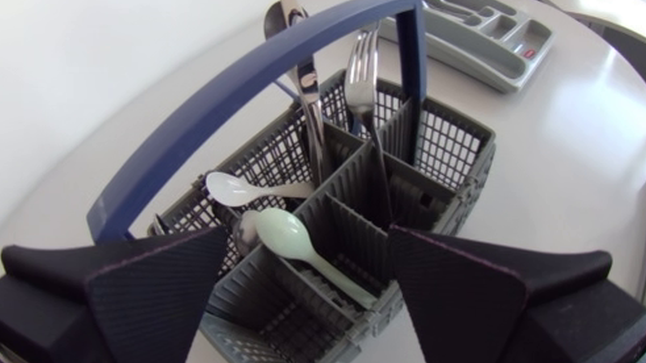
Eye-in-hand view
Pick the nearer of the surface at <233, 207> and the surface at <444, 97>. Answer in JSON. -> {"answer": "surface at <233, 207>"}
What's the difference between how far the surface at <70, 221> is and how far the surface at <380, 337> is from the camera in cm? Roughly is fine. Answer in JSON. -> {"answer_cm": 13}
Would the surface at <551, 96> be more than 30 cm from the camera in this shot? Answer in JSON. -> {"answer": true}
